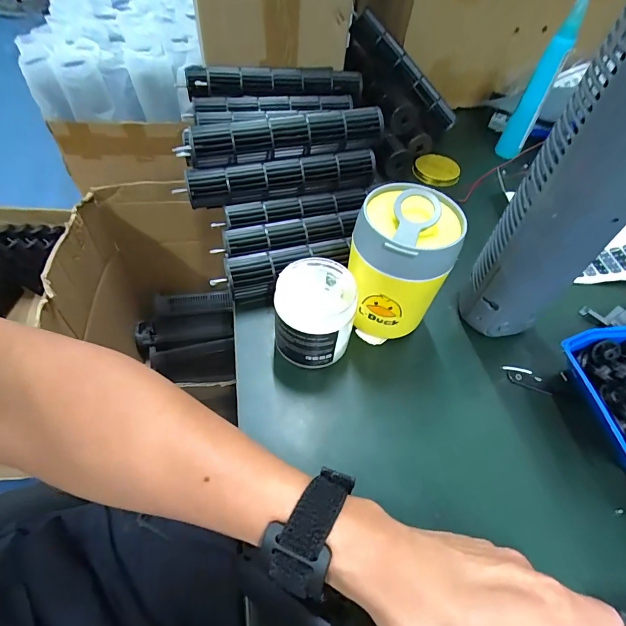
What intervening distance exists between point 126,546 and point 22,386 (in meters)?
0.25

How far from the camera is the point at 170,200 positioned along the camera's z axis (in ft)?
2.95

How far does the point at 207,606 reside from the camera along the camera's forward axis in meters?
0.36

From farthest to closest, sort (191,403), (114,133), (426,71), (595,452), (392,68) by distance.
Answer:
(114,133)
(426,71)
(392,68)
(595,452)
(191,403)

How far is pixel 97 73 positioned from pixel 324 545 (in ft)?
4.02

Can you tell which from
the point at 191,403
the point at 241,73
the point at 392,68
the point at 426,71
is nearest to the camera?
the point at 191,403

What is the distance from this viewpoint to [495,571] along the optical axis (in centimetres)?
19.3

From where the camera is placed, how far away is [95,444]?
0.21 meters

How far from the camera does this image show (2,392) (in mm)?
212

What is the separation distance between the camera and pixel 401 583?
0.592ft

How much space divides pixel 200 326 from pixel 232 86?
74.1 cm

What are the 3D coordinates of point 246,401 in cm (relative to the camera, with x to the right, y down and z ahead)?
(-6.2, 8.3, 34.8)

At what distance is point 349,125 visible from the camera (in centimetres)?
46.2

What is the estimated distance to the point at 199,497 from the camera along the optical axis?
0.21 metres

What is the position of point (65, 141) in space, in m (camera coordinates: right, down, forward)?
(-0.703, -0.489, 1.064)

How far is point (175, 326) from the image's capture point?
114.5 cm

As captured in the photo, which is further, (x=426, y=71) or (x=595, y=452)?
(x=426, y=71)

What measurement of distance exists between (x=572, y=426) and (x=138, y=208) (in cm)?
94.9

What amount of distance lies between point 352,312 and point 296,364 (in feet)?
0.27

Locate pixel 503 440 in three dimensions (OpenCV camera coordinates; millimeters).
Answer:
(177, 118, 347)

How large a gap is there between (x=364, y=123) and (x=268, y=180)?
0.455 feet

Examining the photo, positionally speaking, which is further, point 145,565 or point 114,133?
point 114,133
